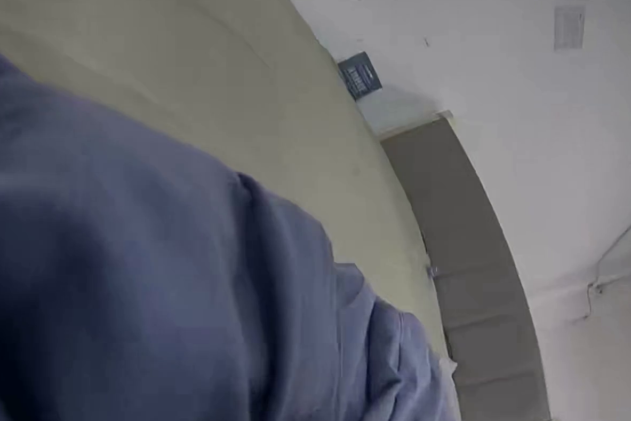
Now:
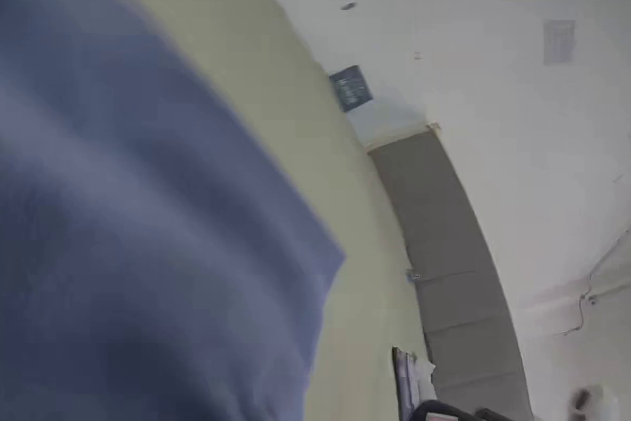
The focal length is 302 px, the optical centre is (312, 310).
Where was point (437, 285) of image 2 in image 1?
[455, 279]
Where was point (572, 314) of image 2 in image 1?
[580, 302]
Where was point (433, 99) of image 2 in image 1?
[444, 86]
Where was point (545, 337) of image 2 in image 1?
[554, 325]
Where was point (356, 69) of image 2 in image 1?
[364, 55]
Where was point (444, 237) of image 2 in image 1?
[461, 230]
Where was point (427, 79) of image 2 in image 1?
[439, 67]
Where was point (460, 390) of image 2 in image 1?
[481, 389]
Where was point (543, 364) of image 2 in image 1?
[551, 352]
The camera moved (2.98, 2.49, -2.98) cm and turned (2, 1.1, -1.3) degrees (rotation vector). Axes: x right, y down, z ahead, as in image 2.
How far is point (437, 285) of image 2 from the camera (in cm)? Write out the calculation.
In image 1: (455, 279)
Lens distortion: too large to triangulate
Depth by eye ≈ 86.6 cm
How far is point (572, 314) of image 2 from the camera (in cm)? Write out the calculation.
In image 1: (580, 302)
Lens distortion: too large to triangulate
Depth by eye ≈ 420.3 cm
